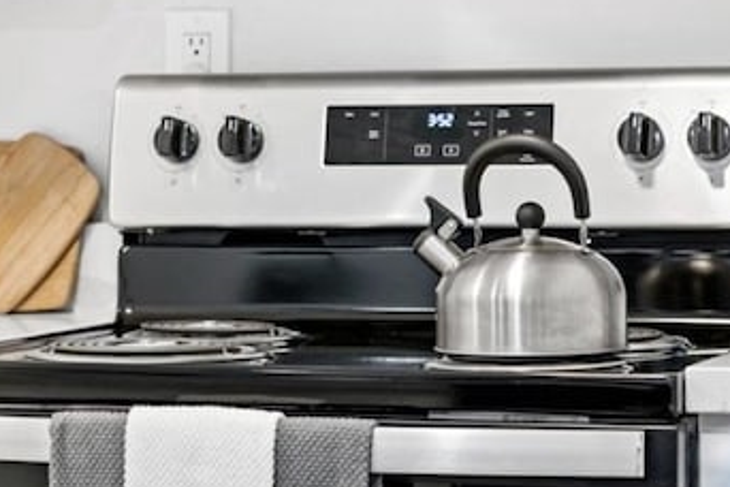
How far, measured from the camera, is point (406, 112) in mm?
2682

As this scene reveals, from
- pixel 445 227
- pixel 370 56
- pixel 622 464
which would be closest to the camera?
pixel 622 464

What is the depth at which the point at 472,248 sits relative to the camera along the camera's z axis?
93.8 inches

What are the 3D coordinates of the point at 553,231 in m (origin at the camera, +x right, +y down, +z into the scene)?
(0.23, -0.01, 2.61)

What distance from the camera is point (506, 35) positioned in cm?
281

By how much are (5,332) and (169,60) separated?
1.57 ft

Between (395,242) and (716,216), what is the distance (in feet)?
1.28

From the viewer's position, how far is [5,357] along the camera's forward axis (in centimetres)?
226

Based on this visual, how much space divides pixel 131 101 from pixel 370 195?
0.35m

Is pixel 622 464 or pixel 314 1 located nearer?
pixel 622 464

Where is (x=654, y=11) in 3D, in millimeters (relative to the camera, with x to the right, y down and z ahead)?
(367, -294, 2768)

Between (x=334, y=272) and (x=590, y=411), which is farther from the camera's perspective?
(x=334, y=272)

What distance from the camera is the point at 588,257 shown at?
2.24 meters

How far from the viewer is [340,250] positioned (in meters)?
2.67

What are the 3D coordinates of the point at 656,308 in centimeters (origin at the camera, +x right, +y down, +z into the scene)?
(34, 8, 258)

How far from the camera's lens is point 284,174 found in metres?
2.70

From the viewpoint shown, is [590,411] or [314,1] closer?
[590,411]

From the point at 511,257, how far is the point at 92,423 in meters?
0.45

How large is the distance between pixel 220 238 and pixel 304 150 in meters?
0.15

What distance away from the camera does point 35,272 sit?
289cm

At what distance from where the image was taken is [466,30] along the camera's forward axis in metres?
2.83

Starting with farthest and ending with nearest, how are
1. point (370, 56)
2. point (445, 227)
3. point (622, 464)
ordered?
1. point (370, 56)
2. point (445, 227)
3. point (622, 464)

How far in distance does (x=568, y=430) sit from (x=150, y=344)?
1.73 feet
